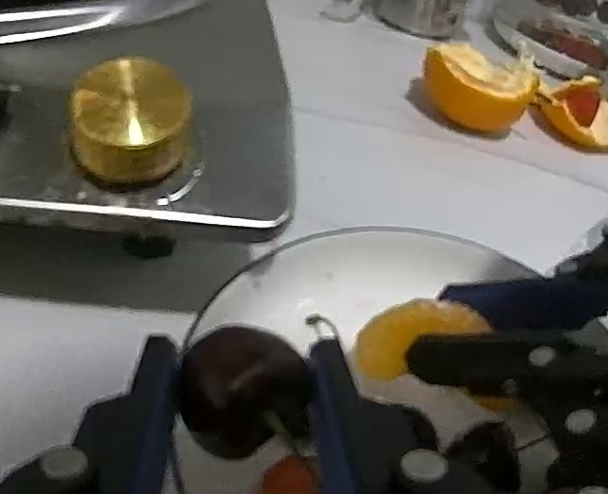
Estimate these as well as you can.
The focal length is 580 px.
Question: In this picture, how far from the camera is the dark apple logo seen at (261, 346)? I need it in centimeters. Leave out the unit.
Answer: Not found.

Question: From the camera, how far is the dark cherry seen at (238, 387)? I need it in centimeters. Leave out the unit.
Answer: 10.6

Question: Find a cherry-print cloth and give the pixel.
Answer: No cherry-print cloth visible.

